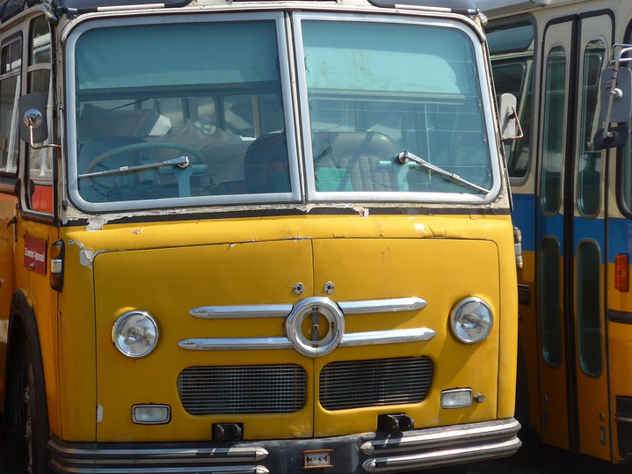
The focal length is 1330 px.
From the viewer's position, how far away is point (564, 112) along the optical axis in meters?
7.39

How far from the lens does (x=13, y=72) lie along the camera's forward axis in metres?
6.92

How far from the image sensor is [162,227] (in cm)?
570

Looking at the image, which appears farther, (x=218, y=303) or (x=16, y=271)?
(x=16, y=271)

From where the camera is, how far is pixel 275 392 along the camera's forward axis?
18.9ft

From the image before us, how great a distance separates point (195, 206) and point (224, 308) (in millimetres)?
491

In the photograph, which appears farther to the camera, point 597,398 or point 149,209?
point 597,398

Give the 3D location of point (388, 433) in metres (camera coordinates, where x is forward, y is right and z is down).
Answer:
(5.86, 0.32, 0.87)

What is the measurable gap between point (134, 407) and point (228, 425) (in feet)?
1.36

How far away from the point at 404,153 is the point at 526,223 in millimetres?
1790

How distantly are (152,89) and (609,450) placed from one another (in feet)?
9.81

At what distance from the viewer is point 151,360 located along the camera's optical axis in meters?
5.64

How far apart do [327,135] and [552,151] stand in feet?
6.42

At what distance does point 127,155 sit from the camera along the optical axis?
586 cm

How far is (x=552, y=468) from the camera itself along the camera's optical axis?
7.83m

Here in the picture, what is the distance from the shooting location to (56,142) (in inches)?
230

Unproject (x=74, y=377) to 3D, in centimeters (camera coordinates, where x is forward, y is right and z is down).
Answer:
(561, -103, 60)

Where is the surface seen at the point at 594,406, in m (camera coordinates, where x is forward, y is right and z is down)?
(7.00, 1.45, 0.89)

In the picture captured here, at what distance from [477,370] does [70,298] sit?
6.11 ft

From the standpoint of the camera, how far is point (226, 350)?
5.65m
